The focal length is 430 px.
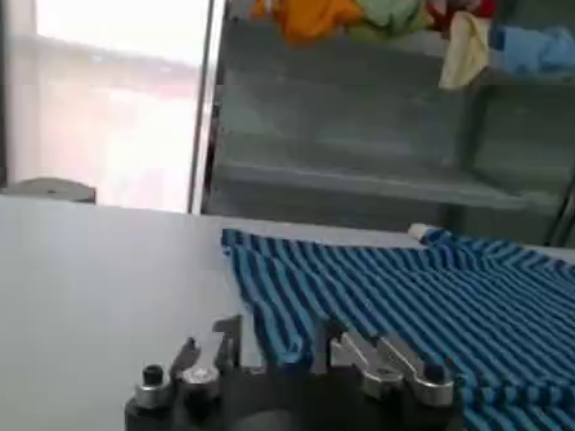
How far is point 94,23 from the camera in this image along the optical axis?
1352 mm

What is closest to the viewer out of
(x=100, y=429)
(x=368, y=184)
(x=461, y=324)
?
(x=100, y=429)

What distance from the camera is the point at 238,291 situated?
34.0 cm

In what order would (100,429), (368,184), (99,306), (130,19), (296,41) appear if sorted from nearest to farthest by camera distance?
(100,429), (99,306), (296,41), (368,184), (130,19)

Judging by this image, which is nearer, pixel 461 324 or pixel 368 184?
pixel 461 324

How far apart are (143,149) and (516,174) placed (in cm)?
129.4

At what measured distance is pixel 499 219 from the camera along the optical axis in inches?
54.73

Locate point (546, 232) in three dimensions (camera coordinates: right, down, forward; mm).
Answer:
(705, 47, 1212)

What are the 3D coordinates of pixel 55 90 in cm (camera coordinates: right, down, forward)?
(-79.4, -42.8, 139.8)

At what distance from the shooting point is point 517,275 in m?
0.48

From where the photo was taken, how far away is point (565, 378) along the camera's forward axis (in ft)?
0.98

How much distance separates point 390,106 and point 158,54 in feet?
2.61

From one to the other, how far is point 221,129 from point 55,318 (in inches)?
44.69

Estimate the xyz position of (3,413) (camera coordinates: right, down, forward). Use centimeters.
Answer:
(-13.6, 9.5, 18.9)

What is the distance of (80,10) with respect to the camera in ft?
4.38

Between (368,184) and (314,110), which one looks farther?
(314,110)

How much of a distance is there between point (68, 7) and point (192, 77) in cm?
44.7

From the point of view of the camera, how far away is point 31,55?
135.0 centimetres

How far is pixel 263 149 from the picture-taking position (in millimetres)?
1208

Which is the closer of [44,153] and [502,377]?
[502,377]

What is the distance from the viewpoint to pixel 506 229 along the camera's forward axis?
4.449 ft

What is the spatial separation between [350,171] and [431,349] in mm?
878

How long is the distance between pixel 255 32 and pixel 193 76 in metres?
0.29
